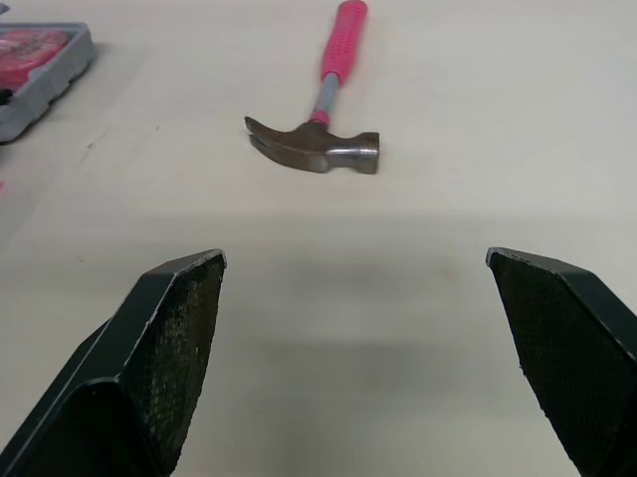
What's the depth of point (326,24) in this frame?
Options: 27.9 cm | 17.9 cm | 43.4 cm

27.9 cm

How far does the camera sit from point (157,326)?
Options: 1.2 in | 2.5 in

2.5 in

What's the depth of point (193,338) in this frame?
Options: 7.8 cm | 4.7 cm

7.8 cm

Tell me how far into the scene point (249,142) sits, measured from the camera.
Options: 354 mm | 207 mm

207 mm

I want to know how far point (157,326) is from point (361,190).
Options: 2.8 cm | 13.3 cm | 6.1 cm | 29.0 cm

13.3 cm

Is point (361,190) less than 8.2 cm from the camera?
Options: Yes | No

No

